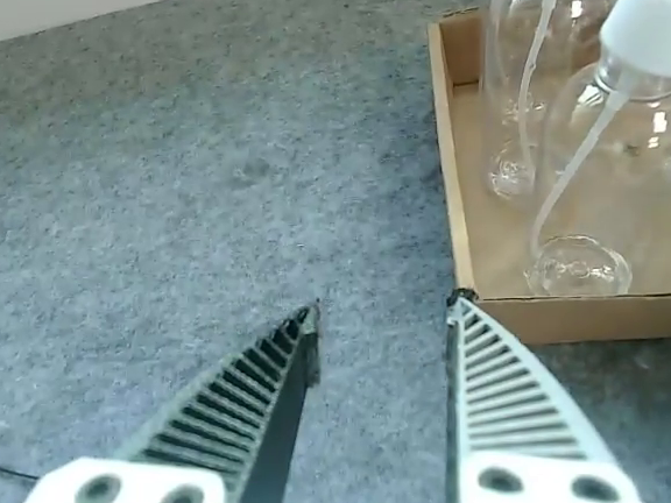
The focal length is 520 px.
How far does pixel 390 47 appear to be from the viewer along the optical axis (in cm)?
31.3

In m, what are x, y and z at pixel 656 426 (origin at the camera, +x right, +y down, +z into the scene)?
(0.107, 0.058, 0.177)

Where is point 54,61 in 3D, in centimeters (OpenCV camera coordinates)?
(-21.1, -14.3, 39.2)

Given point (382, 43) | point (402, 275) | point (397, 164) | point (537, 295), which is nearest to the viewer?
point (537, 295)

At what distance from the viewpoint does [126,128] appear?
0.329 m

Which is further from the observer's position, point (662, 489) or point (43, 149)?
point (43, 149)

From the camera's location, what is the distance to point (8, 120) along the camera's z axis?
0.363m

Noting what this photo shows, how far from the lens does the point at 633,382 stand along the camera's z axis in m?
0.186

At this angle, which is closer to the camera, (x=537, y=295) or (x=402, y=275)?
(x=537, y=295)

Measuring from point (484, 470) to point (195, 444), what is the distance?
4.7 centimetres

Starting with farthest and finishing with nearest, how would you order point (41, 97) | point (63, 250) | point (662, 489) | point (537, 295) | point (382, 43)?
point (41, 97), point (382, 43), point (63, 250), point (537, 295), point (662, 489)

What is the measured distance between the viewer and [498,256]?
0.726 ft

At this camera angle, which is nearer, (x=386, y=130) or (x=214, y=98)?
(x=386, y=130)

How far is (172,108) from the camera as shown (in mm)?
329

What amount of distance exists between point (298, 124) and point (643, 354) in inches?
7.89

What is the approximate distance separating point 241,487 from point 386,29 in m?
0.301

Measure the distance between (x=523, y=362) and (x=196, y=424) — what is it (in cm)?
6.2

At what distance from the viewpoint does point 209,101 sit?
32.5 cm

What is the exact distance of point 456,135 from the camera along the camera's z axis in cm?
26.3

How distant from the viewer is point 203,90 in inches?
13.08

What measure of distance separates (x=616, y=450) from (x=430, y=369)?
66 millimetres

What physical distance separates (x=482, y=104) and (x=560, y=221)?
0.253 feet

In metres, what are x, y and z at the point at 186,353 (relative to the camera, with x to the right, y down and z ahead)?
(-0.065, 0.045, 0.233)
